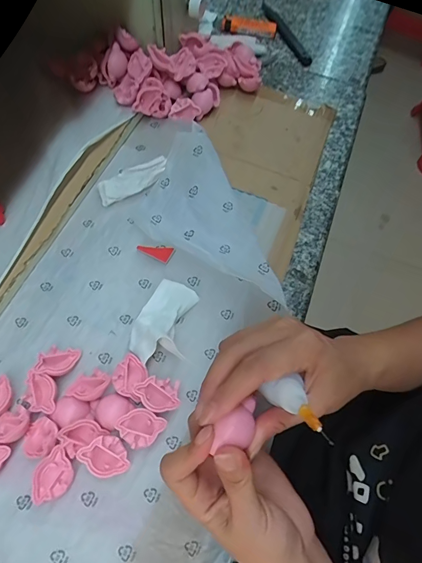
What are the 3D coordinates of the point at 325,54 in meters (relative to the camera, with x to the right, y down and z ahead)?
(0.163, -0.322, 0.528)

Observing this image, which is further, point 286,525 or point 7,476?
point 7,476

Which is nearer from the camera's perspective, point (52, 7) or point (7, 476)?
point (7, 476)

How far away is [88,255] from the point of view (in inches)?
14.24

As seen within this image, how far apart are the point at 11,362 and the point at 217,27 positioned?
0.531 meters

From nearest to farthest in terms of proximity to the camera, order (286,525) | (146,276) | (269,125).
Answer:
(286,525) < (146,276) < (269,125)

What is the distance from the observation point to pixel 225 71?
0.462 m

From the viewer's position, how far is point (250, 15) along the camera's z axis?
575 mm

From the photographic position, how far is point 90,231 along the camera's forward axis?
0.375 metres

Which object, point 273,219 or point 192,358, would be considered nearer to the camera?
point 192,358

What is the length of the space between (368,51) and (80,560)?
66.6 centimetres

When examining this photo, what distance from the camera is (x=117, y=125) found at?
0.418 metres

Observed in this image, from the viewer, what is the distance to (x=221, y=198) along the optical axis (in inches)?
13.56

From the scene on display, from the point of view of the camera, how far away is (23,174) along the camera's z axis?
37.6cm

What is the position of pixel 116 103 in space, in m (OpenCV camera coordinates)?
(-0.110, -0.206, 0.434)

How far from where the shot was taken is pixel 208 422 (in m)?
0.205

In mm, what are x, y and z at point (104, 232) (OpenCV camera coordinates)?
(-107, -49, 374)

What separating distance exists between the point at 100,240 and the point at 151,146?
133 mm

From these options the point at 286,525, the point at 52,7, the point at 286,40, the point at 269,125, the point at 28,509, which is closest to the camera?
the point at 286,525

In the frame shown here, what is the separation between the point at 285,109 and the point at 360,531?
45.4cm

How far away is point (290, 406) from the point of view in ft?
0.656

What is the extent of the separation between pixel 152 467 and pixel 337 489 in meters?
0.162

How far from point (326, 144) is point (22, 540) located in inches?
19.24
